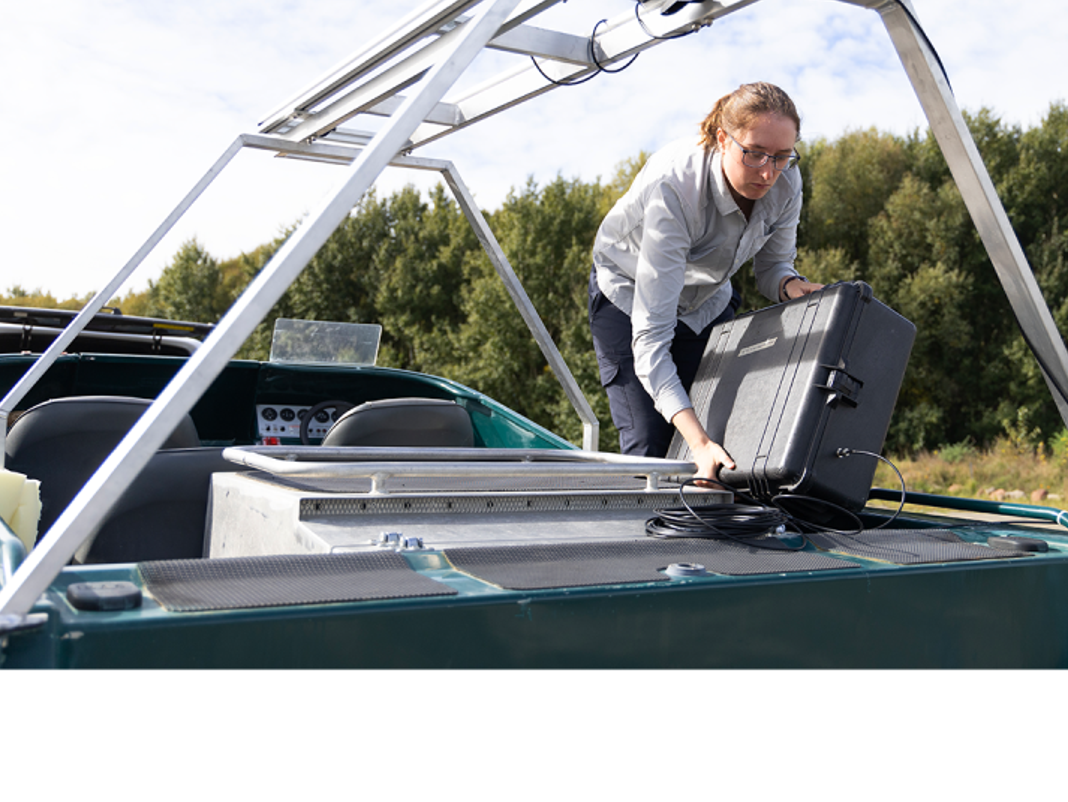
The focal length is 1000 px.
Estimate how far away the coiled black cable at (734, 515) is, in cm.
210.5
